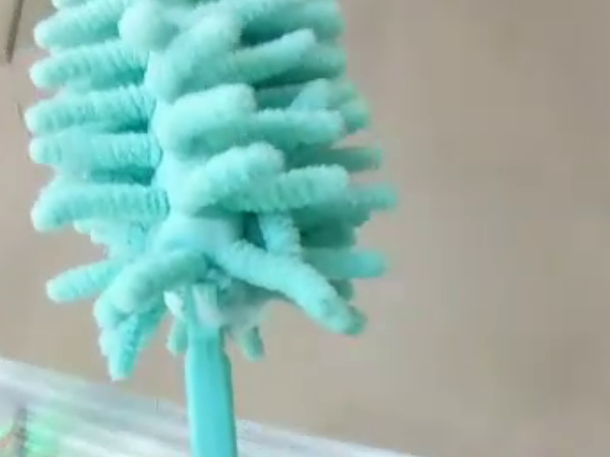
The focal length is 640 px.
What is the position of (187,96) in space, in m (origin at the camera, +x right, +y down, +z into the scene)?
(-0.020, -0.024, 0.111)

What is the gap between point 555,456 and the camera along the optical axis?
39.3 centimetres

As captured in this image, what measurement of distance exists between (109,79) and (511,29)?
1.297 feet

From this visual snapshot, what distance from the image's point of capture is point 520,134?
436 millimetres

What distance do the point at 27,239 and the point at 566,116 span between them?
1.908 feet

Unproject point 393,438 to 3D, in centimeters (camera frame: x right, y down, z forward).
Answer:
(6.8, 15.1, 45.2)

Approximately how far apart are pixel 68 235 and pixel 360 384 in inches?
14.51

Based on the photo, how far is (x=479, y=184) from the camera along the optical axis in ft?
1.469

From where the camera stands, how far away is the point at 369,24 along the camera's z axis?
507 mm

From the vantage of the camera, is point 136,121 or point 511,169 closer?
point 136,121

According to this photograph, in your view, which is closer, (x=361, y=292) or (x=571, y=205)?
(x=571, y=205)

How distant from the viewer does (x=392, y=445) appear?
452 mm

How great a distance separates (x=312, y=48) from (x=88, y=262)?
1.868ft

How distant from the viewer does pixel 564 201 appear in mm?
415

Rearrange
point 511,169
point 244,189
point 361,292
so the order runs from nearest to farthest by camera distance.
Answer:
point 244,189, point 511,169, point 361,292

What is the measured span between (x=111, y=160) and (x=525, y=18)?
0.406 m

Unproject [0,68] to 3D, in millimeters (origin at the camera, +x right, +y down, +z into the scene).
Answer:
(-399, -228, 782)

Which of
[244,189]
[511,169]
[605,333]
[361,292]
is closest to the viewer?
[244,189]

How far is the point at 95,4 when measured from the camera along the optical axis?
0.122 meters

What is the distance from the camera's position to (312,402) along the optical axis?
0.490 metres

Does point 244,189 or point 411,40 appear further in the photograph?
point 411,40

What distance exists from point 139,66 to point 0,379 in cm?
96.5

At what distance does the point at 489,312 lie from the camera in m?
0.432
